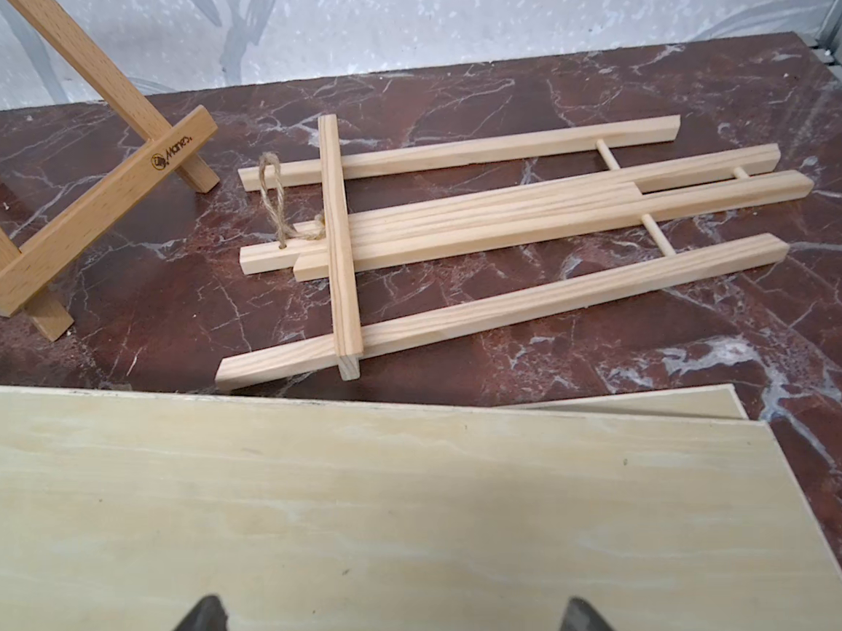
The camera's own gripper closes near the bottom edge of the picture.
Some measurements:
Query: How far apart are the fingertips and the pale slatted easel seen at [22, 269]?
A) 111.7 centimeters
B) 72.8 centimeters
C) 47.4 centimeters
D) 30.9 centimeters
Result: D
